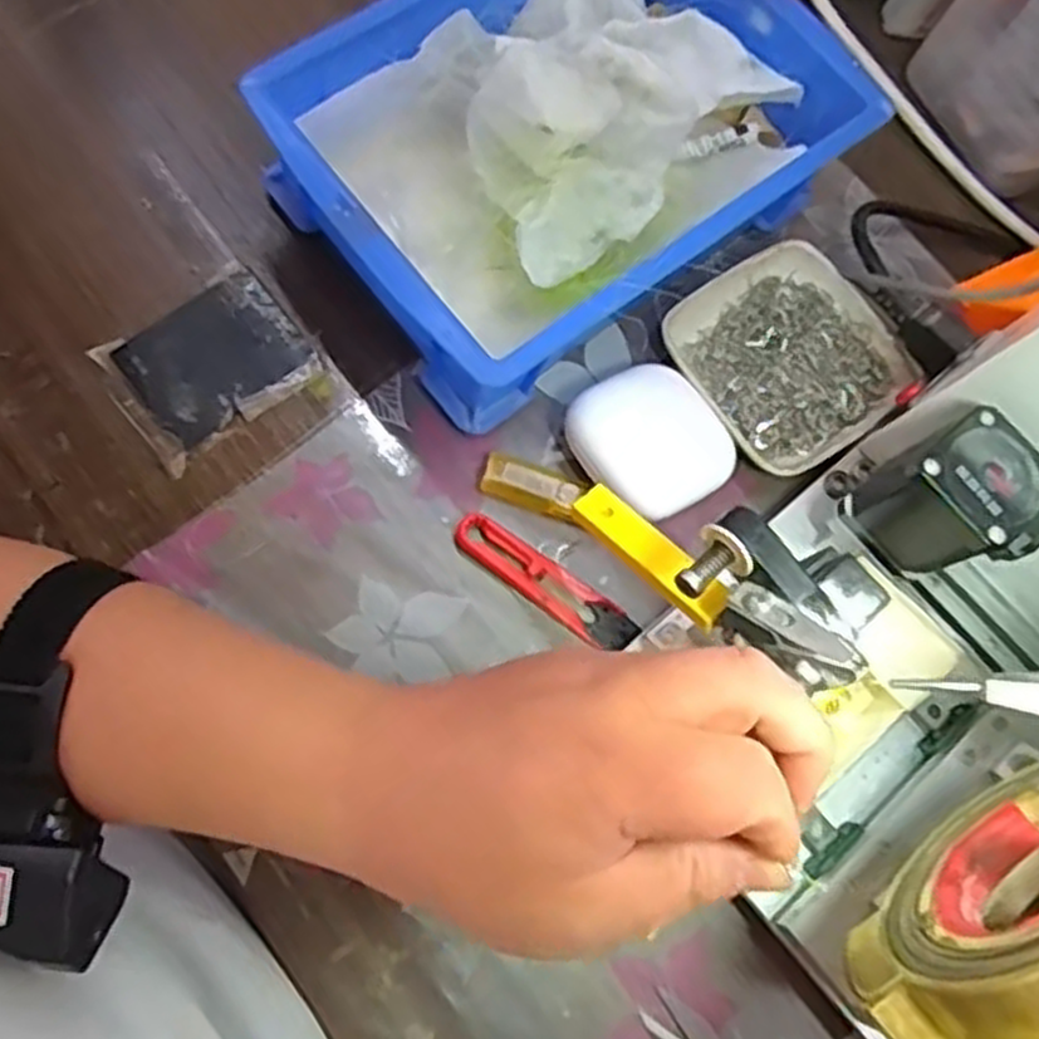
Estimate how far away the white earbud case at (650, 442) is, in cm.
42.0
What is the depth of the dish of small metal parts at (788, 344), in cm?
43.9
